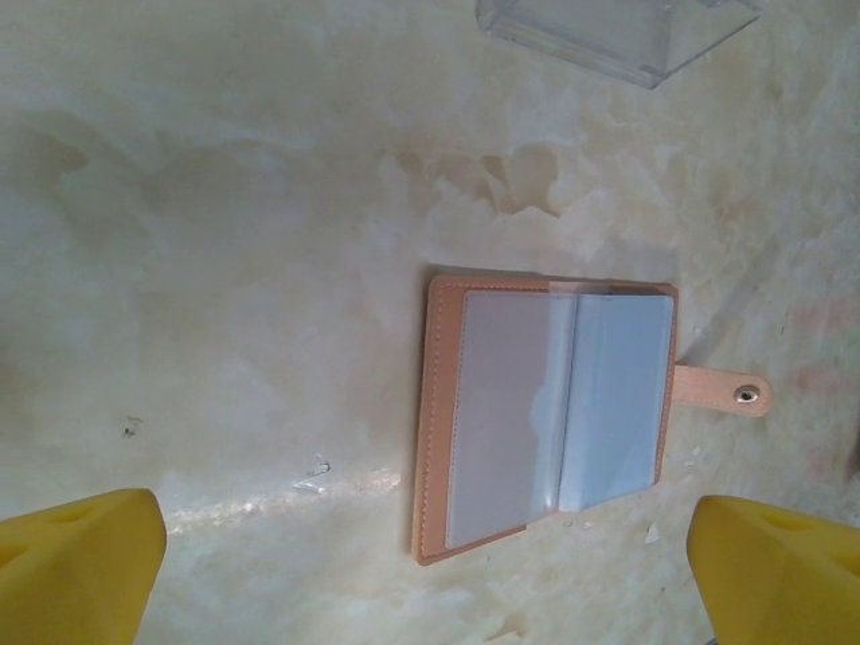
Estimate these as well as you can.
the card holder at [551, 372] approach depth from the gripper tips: 11.2 cm
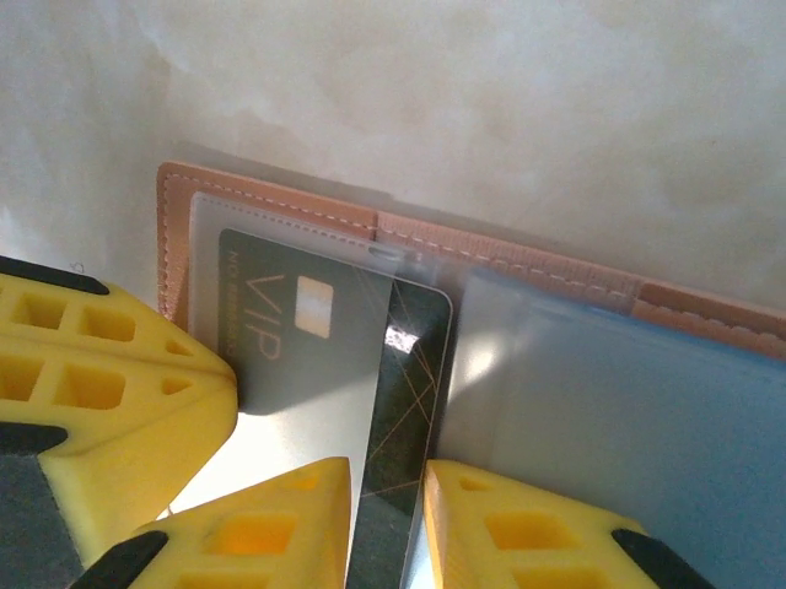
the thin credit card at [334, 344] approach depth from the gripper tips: 1.4 cm
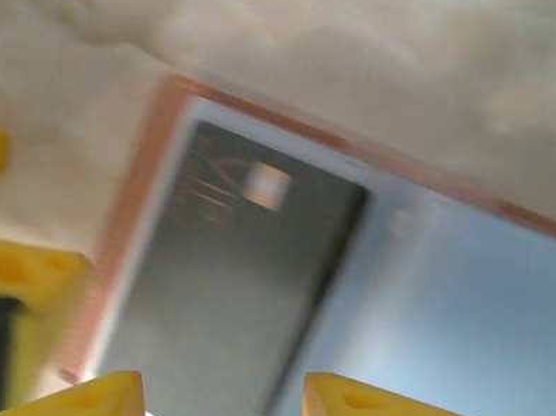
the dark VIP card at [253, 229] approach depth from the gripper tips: 6.9 cm
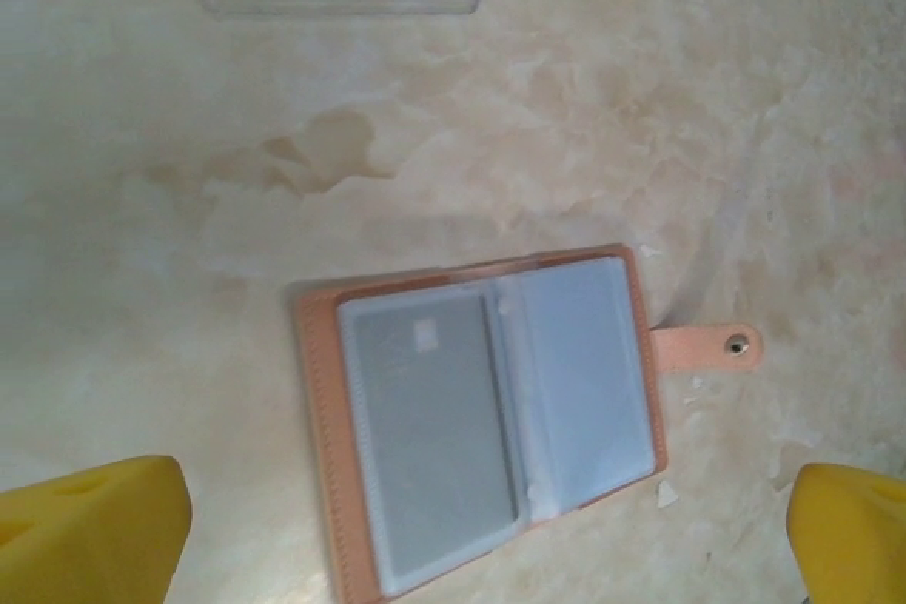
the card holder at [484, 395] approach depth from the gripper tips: 10.9 cm
